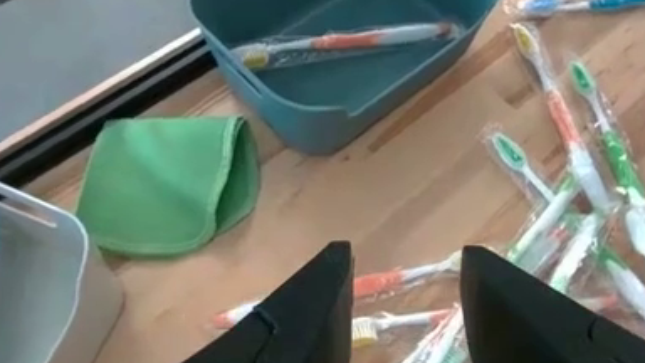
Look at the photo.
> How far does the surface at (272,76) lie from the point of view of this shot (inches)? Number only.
16.6
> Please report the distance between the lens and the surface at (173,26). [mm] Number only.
1586
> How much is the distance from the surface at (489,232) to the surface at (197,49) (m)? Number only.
0.257
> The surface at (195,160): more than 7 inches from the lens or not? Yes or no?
Yes.
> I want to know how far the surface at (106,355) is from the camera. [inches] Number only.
13.0
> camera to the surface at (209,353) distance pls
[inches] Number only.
2.6
